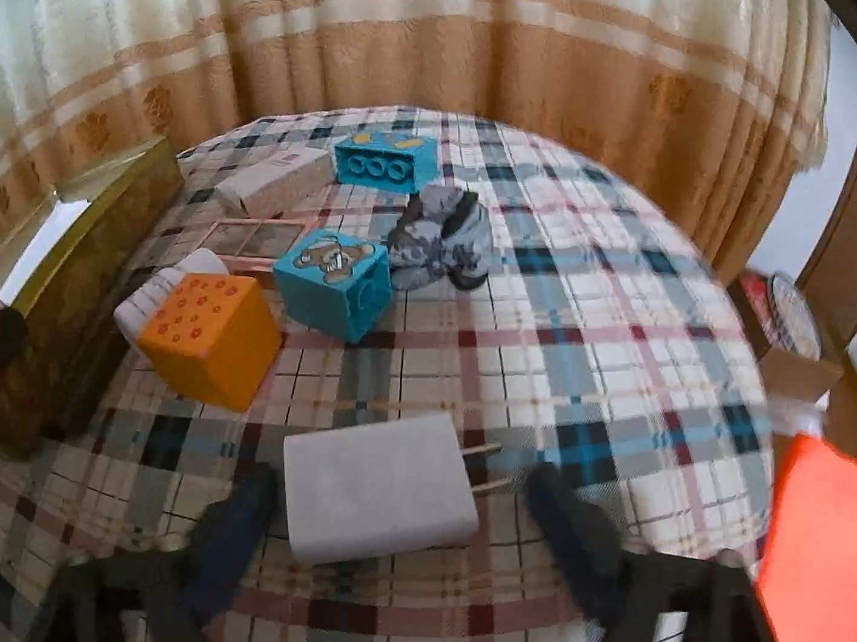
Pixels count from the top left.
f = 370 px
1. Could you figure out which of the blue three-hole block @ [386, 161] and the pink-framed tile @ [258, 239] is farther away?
I'd go with the blue three-hole block.
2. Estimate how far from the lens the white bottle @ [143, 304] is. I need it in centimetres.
I'd say 13.1 cm.
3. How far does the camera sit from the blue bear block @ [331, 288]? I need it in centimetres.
Approximately 13.4 cm.
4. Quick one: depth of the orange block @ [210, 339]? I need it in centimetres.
Looks like 11.2 cm.
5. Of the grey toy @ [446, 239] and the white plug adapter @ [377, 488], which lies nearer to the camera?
That's the white plug adapter.
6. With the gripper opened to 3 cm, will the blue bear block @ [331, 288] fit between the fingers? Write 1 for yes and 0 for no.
0
